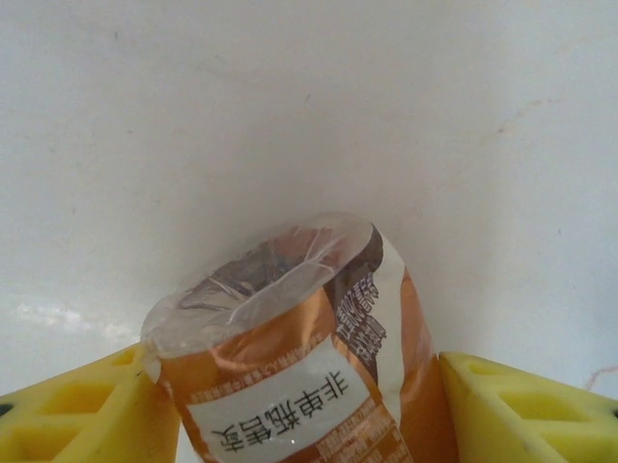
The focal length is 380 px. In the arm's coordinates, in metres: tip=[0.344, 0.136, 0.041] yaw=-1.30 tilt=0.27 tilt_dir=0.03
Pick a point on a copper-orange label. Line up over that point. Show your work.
Copper-orange label: pixel (290, 386)
Spot straight below the gripper: (312, 367)
Offset right in the image ≈ -0.005 m
Offset up in the image ≈ 0.009 m (measured parallel to the ground, though from here the point appears below the landing spot)
Image right, in the arm's axes = (cos(yaw), sin(yaw)) = (cos(-1.30), sin(-1.30)) = (0.267, -0.964)
Image up, in the arm's axes = (-sin(yaw), cos(yaw)) = (0.964, 0.267)
Move = offset right * image right + offset up * image up = -0.005 * (0.267, -0.964) + 0.009 * (0.964, 0.267) = (0.007, 0.007) m
Goal = tip + move = (0.344, 0.136) + (0.007, 0.007) = (0.351, 0.143) m
Length of the move = sqrt(0.007^2 + 0.007^2) = 0.010 m
Lined up before the move (within 0.02 m)? 0.010 < 0.02, so yes
